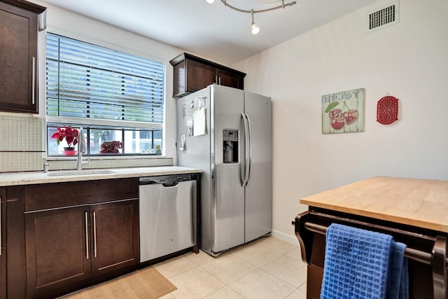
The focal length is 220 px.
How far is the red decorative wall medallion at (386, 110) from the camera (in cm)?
210.4
